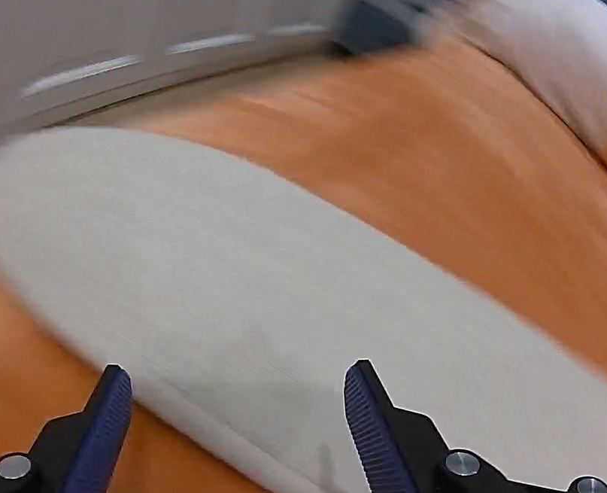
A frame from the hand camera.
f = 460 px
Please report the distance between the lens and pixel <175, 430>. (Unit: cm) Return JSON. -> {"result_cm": 14.7}
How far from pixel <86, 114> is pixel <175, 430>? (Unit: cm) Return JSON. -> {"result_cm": 99.8}
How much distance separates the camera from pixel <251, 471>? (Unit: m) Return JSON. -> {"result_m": 0.145}
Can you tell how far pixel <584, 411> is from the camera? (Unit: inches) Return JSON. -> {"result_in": 9.3}
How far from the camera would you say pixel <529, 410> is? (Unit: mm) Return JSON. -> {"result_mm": 217}
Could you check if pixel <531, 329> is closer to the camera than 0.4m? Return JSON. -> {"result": true}
